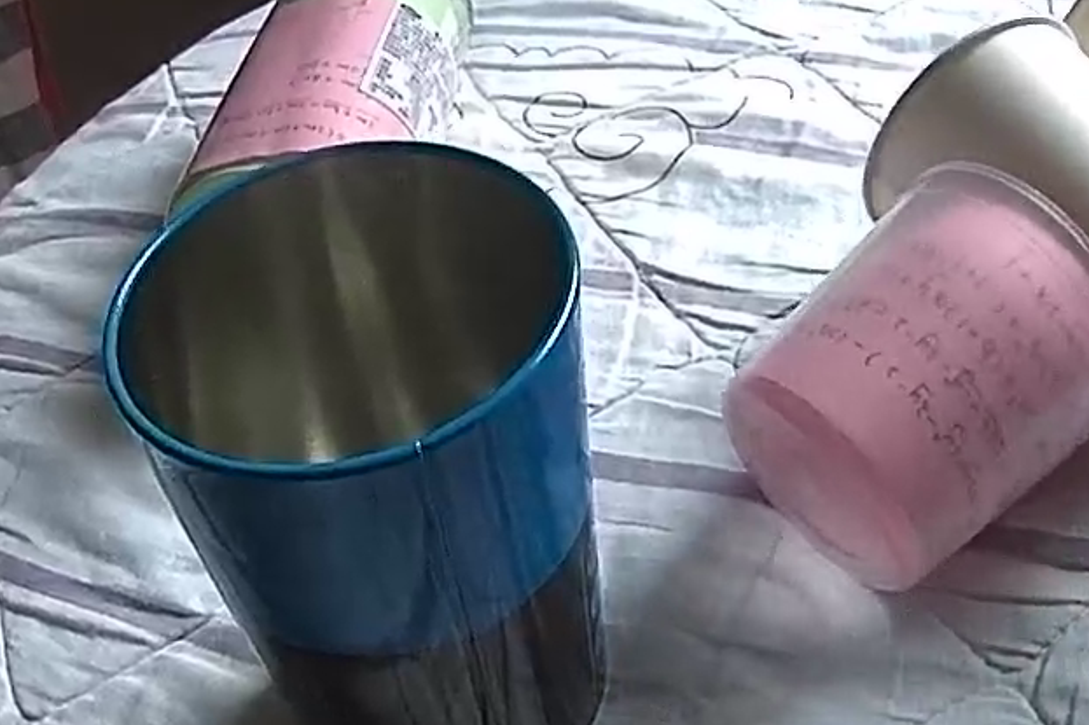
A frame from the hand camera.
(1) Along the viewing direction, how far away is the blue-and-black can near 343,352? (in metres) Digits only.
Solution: 0.159
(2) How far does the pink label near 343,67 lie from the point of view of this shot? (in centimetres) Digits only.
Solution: 25.8
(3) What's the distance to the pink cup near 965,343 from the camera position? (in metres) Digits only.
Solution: 0.192
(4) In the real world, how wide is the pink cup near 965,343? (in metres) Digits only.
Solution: 0.057
